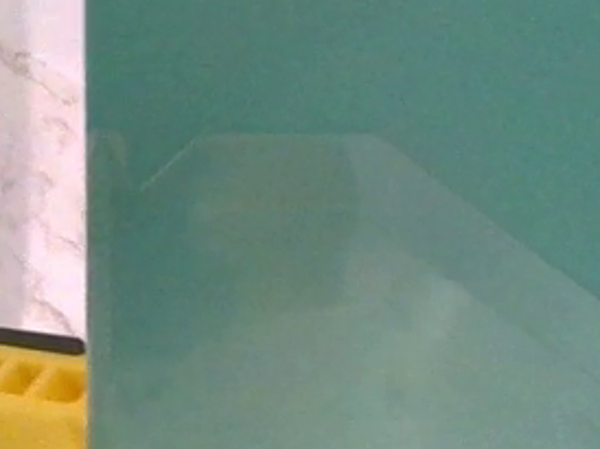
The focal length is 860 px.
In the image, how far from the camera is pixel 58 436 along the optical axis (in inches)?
6.75

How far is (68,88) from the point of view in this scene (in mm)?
503

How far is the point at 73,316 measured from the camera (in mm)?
545

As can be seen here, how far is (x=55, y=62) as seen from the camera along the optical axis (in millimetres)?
511
